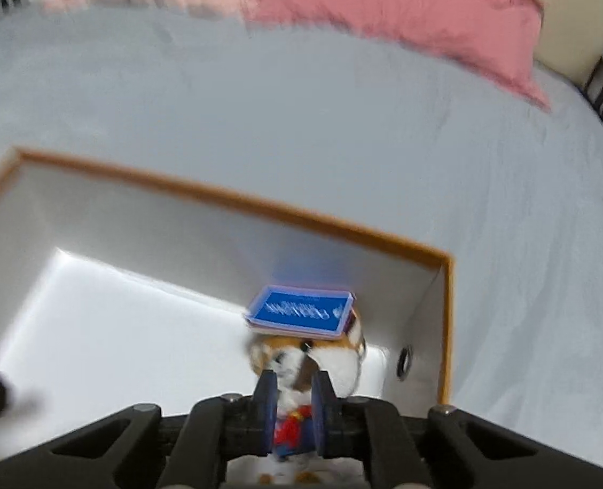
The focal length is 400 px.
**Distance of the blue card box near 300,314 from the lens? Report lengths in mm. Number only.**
235

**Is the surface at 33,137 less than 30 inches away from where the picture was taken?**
yes

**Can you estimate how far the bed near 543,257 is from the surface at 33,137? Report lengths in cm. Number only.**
63.5

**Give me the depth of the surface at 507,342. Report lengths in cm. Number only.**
31.4

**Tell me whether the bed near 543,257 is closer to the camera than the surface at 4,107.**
yes

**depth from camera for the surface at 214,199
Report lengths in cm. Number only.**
21.3

